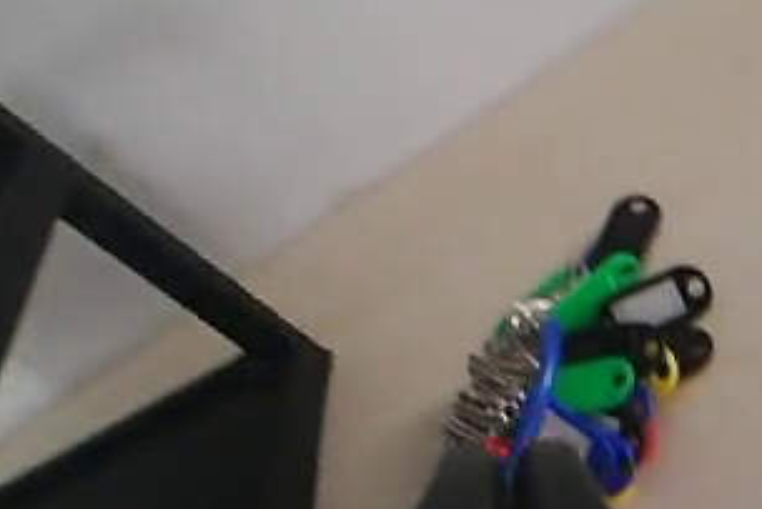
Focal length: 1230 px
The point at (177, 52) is 0.132 metres above the tabletop.
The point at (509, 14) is 0.043 metres above the tabletop.
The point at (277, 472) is 0.025 metres above the tabletop.
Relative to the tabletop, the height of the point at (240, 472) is 0.017 metres.
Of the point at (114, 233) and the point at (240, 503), the point at (240, 503) is lower.
